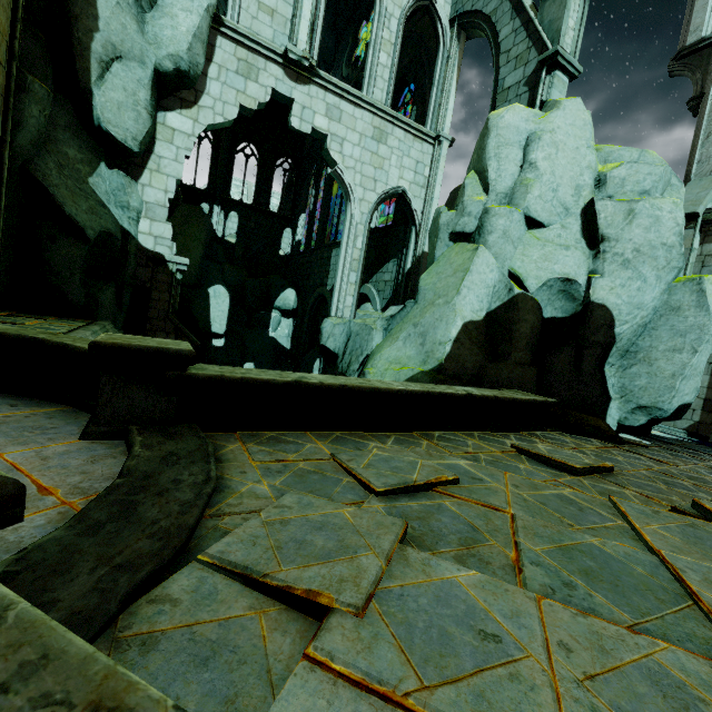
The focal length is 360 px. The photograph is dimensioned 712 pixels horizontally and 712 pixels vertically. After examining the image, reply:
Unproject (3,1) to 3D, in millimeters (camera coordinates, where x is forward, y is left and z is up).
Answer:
(5676, 5614, 5649)

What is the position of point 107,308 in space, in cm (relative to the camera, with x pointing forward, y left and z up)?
(908, 634, 121)

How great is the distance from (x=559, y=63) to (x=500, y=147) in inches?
123

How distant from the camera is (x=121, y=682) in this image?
28.4 inches

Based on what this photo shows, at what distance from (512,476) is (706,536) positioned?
1754 millimetres

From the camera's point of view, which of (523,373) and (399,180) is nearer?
(523,373)

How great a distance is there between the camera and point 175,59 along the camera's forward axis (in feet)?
28.5

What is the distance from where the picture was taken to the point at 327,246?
846 inches

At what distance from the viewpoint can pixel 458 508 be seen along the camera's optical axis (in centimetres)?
331

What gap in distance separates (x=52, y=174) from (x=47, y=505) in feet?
25.5

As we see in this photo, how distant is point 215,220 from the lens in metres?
24.8

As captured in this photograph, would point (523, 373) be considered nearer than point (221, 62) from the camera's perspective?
Yes

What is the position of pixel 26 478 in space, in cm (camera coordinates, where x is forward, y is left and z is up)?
(273, 253, -94)

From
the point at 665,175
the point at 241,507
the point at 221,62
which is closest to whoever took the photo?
the point at 241,507

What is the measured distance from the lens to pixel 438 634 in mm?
1744

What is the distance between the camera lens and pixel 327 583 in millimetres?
1949

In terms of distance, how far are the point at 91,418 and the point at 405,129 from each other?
526 inches

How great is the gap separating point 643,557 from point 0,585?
3928mm

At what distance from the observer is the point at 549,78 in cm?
959

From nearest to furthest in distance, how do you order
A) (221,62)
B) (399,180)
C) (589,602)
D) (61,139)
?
(589,602) → (61,139) → (221,62) → (399,180)

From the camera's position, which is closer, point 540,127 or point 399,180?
point 540,127

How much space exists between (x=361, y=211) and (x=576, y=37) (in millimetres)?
7606

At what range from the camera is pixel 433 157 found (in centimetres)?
1340
